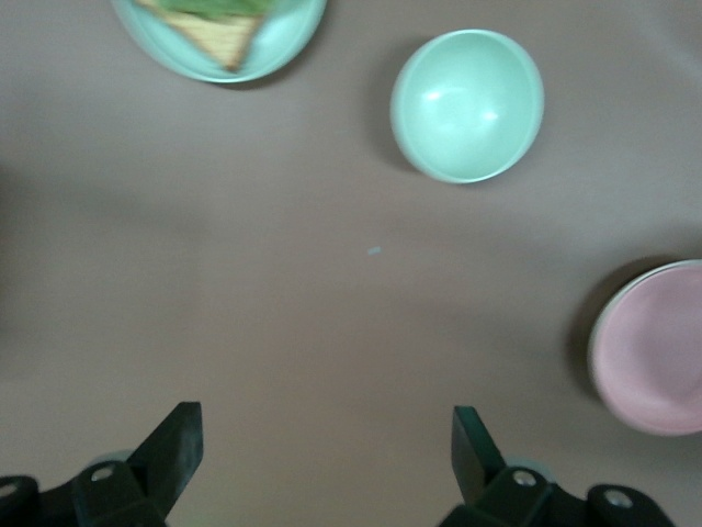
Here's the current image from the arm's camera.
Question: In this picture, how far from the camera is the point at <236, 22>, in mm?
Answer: 404mm

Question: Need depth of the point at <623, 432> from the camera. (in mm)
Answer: 535mm

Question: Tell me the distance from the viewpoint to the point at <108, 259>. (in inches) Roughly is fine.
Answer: 19in

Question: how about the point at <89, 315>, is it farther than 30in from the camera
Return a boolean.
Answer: False

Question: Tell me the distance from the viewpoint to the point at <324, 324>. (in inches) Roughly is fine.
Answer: 20in

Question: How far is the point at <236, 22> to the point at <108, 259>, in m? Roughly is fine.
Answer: 0.29m

